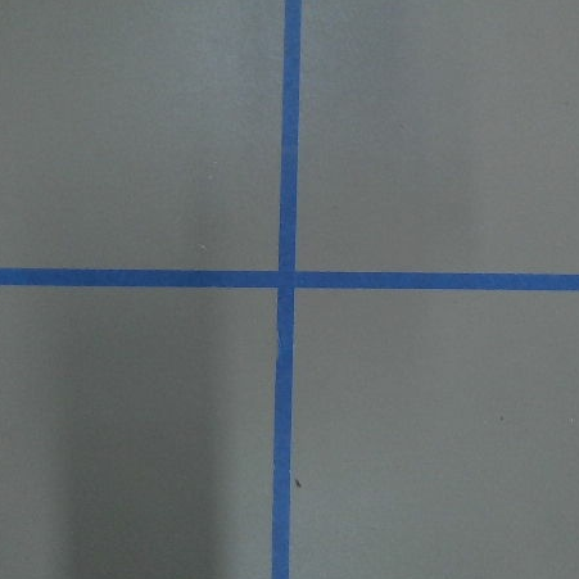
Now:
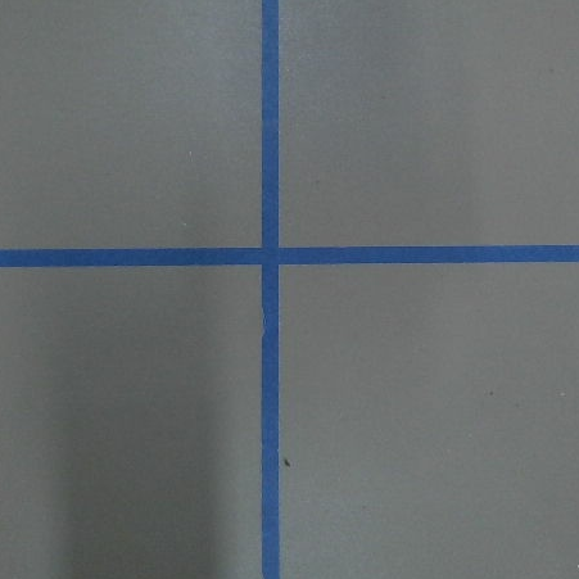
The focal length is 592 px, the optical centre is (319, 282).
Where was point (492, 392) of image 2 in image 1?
[499, 417]
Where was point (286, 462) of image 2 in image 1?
[298, 483]
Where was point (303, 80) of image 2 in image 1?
[322, 107]
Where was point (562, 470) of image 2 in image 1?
[566, 494]
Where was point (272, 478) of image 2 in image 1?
[283, 498]
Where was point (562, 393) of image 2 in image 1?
[567, 419]
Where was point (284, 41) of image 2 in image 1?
[304, 69]
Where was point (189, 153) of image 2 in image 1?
[208, 176]
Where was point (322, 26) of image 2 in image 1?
[342, 55]
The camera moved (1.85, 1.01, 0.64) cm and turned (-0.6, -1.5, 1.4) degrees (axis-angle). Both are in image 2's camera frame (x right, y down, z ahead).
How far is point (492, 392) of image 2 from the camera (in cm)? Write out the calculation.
Same point in image 1: (499, 417)
Lens distortion: small
Corrected for the turn = (499, 417) rotated by (0.6, 1.5, -1.4) degrees = (519, 407)
Disparity in x = 519 - 492 = 27 px
Pixels from centre = 519 - 319 = 200 px
Depth = (focal length * move right - pixels from centre * move ahead) / disparity = (592 * 1.85 - 200 * 0.64) / 27 = (1095.2 - 128) / 27 = 967.2 / 27 = 35.8 cm
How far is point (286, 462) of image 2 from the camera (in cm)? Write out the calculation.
Same point in image 1: (298, 483)
Lens distortion: small
Corrected for the turn = (298, 483) rotated by (0.6, 1.5, -1.4) degrees = (318, 476)
Disparity in x = 318 - 286 = 32 px
Pixels from centre = 318 - 319 = -1 px
Depth = (focal length * move right - pixels from centre * move ahead) / disparity = (592 * 1.85 - (-1) * 0.64) / 32 = (1095.2 - (-0.64)) / 32 = 1095.84 / 32 = 34.2 cm
